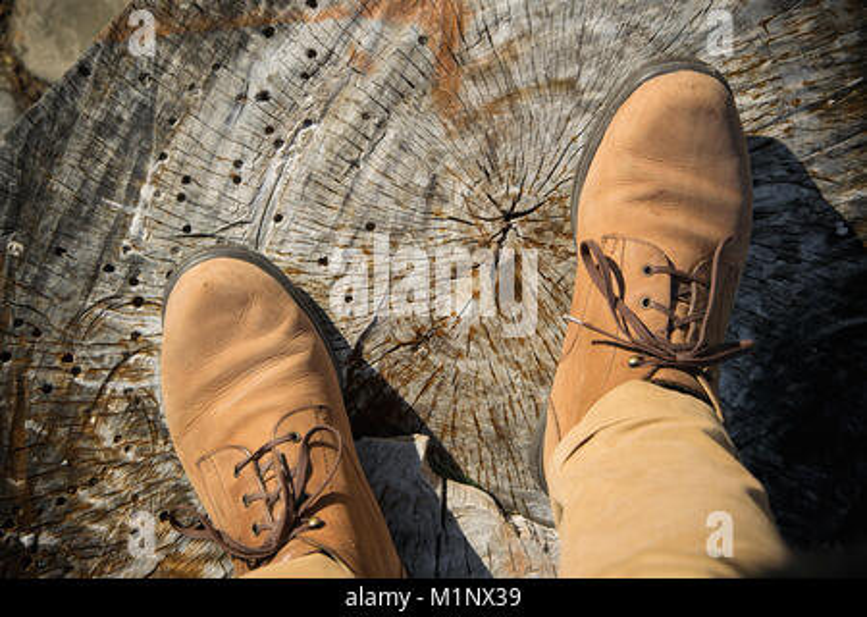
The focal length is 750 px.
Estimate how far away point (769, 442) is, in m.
0.494
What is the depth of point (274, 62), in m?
0.474
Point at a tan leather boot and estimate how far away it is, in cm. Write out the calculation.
Location: (656, 245)
Endpoints: (544, 484), (698, 64)
Apparent size = √((698 − 544)² + (484 − 64)²) = 447 px
Physical size ≈ 28.4 cm
Distance from the camera = focal length × physical size / apparent size = 750 × 28.4 / 447 = 47.7 cm
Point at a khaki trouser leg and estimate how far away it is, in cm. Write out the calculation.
Location: (657, 492)
Endpoints: (557, 448), (785, 548)
Apparent size = √((785 − 557)² + (548 − 448)²) = 249 px
Physical size ≈ 12.3 cm
Distance from the camera = focal length × physical size / apparent size = 750 × 12.3 / 249 = 37.0 cm
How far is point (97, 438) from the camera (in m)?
0.490
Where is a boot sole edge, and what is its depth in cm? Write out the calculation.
Location: (582, 174)
Endpoints: (536, 482), (652, 62)
Apparent size = √((652 − 536)² + (482 − 62)²) = 436 px
Physical size ≈ 27.4 cm
Distance from the camera = focal length × physical size / apparent size = 750 × 27.4 / 436 = 47.1 cm
